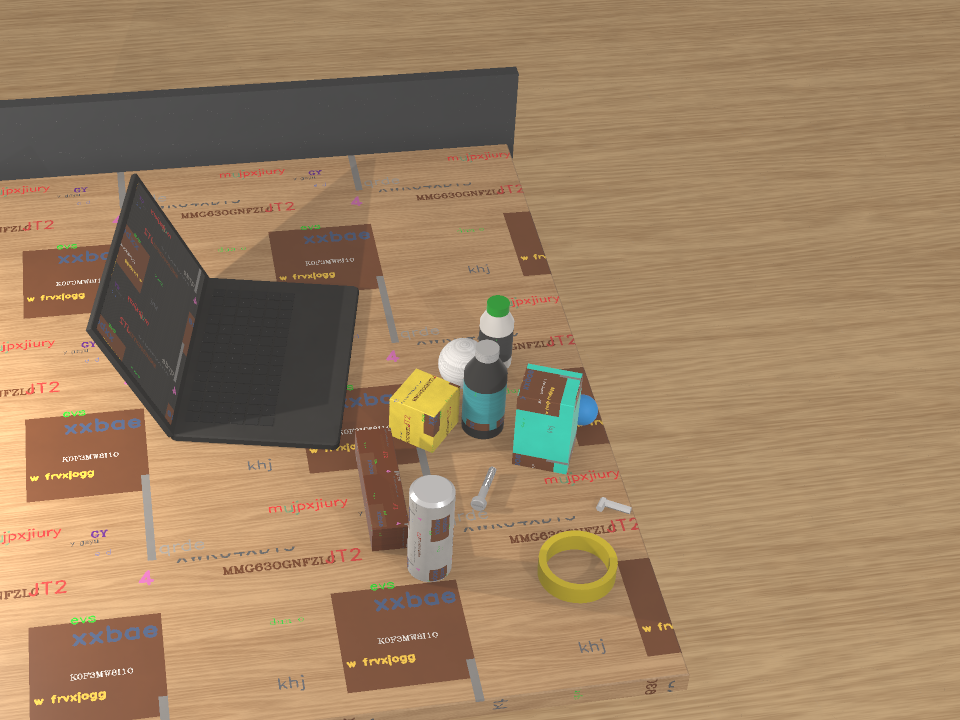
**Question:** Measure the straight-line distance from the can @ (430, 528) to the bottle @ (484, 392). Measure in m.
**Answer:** 0.26 meters

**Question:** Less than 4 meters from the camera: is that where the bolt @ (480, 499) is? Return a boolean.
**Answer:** true

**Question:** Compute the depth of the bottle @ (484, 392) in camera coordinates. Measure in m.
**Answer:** 2.32 meters

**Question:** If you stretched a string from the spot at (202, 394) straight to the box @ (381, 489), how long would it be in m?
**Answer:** 0.30 meters

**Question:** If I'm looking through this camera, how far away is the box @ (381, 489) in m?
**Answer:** 2.25 meters

